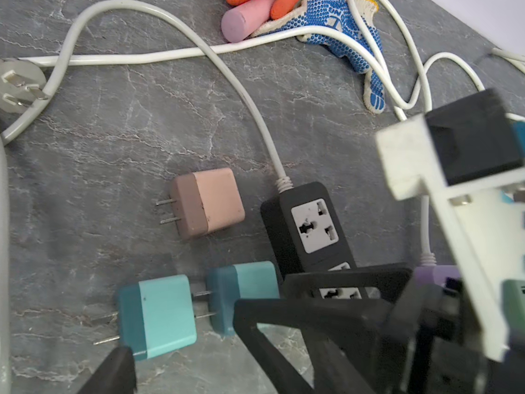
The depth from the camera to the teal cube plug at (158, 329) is 18.8 cm.
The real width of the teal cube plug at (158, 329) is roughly 4.5 cm.
